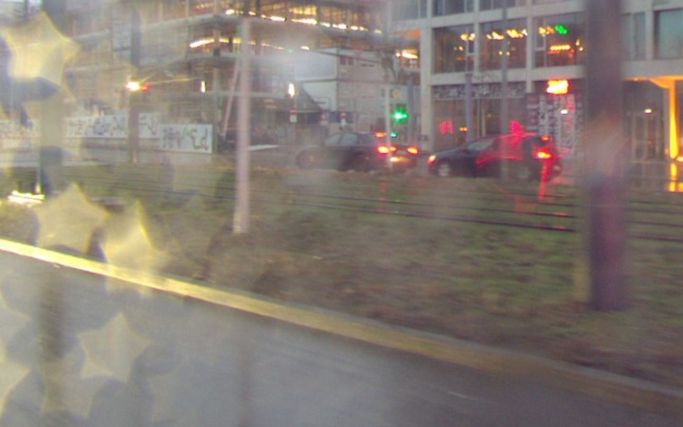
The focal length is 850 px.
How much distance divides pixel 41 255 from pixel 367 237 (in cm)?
367

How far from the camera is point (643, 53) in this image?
131 ft

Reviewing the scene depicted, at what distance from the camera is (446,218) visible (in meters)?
12.7

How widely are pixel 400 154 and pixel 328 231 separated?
16.9 metres

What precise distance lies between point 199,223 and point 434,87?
42.9 meters

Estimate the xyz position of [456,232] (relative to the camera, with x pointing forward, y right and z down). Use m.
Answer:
(10.90, 1.50, 0.24)

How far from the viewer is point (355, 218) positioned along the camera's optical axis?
1261 centimetres

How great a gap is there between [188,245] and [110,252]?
2.59 ft

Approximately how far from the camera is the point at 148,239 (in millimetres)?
10512

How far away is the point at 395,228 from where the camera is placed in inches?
453

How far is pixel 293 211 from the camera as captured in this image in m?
14.0

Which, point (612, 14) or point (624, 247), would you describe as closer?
point (624, 247)

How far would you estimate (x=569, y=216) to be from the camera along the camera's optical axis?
505 inches

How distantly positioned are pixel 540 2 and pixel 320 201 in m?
35.7

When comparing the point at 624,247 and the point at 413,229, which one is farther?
the point at 413,229

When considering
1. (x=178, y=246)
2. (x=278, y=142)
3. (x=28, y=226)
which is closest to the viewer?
(x=178, y=246)

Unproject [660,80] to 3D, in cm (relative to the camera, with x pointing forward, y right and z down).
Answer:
(3985, 1580, -631)

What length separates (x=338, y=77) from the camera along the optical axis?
246ft

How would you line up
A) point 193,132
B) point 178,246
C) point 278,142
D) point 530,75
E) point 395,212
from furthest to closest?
point 278,142, point 193,132, point 530,75, point 395,212, point 178,246

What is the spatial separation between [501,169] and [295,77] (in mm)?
59823

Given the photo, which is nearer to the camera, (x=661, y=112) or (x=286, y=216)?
(x=286, y=216)

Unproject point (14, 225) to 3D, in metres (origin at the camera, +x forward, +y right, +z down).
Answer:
(12.09, -4.17, 0.10)

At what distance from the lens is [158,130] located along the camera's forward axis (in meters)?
70.3
